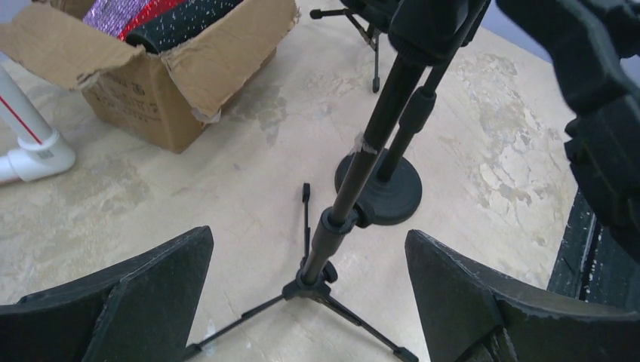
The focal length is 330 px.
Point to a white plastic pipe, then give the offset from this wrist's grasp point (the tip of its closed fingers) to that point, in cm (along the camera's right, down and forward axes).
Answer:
(30, 154), offset (-27.6, -5.1, 16.2)

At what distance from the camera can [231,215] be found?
355mm

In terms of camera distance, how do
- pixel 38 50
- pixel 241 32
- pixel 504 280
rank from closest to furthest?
pixel 504 280, pixel 38 50, pixel 241 32

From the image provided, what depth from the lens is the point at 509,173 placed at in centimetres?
46.7

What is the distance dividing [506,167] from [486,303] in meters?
0.46

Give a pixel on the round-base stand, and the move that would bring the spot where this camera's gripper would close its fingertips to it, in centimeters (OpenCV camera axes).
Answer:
[393, 192], offset (9.1, -1.2, 24.6)

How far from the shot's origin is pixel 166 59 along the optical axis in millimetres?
280

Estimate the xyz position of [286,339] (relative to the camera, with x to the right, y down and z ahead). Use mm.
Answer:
(-34, 144, 296)

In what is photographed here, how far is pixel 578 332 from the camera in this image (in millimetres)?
49

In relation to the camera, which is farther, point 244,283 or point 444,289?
point 244,283

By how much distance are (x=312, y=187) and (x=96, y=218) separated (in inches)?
8.99

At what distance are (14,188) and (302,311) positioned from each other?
31.9 centimetres

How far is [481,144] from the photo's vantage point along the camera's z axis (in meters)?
0.49

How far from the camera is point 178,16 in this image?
30.8 centimetres

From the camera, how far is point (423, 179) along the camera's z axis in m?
0.43

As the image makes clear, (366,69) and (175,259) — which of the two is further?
(366,69)

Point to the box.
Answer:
(151, 99)

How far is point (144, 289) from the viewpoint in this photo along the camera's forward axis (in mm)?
92

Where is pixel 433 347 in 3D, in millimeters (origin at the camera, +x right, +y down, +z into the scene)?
(38, 57, 111)

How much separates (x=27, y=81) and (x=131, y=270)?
1.558ft
